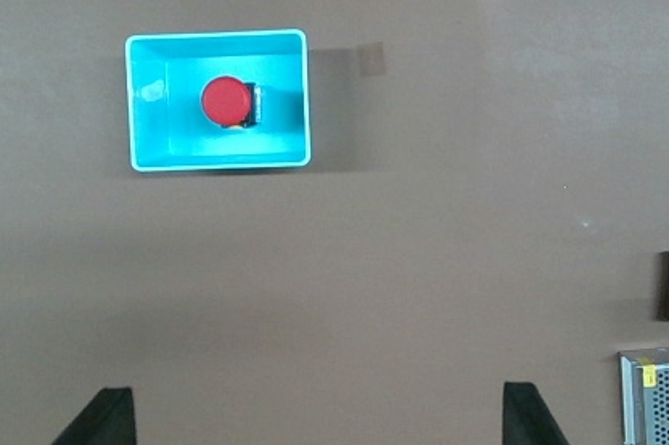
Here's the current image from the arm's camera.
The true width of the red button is 3.9cm.
